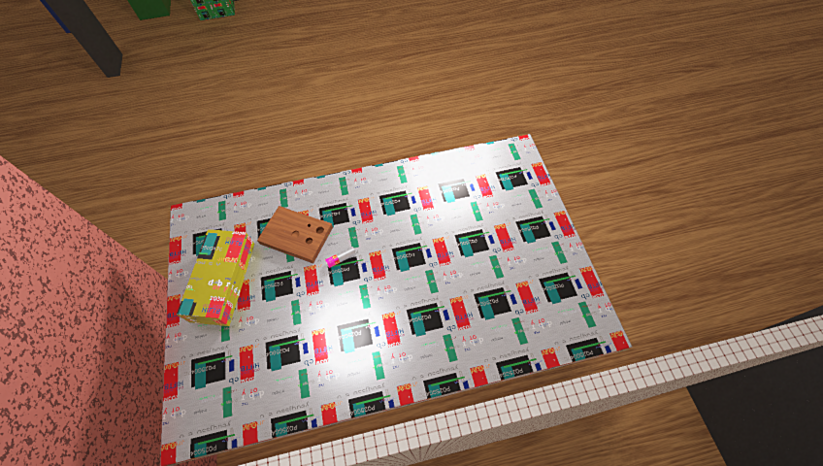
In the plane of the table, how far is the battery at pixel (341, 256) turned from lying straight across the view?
30°

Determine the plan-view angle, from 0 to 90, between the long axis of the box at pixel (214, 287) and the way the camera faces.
8°

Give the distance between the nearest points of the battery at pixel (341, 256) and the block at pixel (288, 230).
2.6 cm

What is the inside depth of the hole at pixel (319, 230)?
1.4 cm

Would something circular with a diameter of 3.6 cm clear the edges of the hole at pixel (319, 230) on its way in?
no

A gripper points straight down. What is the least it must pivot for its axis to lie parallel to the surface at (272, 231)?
90°

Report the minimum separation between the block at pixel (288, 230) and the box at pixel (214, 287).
1.2 cm

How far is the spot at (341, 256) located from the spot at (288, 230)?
14.8 cm

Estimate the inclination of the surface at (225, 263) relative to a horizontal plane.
0°

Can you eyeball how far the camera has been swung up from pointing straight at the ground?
29°

